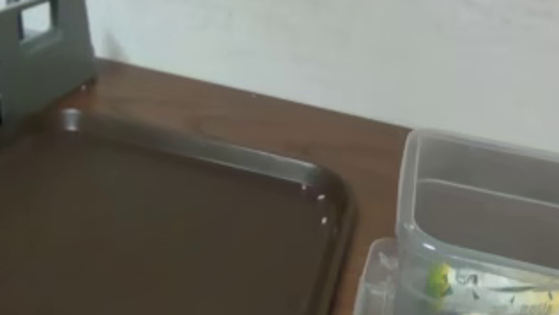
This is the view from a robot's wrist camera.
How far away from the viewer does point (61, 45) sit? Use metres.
0.553 m.
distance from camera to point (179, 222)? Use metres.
0.410 m.
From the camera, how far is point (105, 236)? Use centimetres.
38.5 cm.
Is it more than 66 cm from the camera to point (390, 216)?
Nope.
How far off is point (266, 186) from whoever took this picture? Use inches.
18.4 in.
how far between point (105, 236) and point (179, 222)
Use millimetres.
53 mm.
